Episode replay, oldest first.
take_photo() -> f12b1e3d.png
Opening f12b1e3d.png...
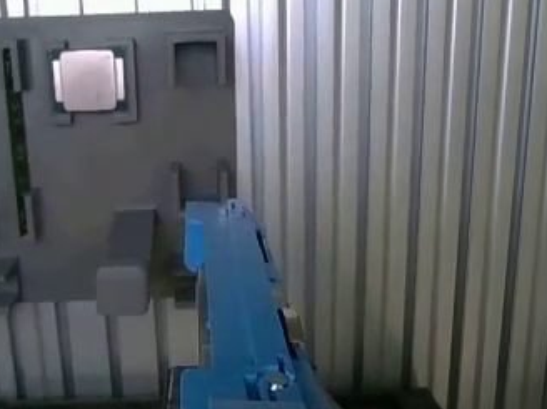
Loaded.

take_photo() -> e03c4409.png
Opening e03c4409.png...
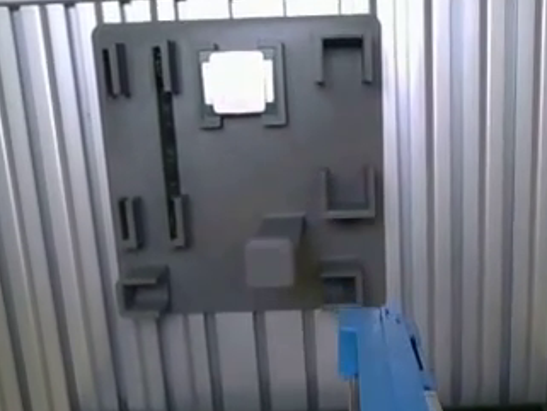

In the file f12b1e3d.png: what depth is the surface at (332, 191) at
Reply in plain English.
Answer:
Looks like 51.7 centimeters.
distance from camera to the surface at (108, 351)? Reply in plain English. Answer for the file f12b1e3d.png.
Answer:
It's roughly 51.7 centimeters from the lens.
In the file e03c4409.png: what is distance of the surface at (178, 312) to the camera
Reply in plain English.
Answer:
Around 52.7 centimeters.
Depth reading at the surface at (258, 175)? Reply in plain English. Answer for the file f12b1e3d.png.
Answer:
Roughly 50.6 centimeters.
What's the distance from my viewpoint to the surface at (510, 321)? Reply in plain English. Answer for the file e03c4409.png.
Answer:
Its depth is about 52.2 centimeters.
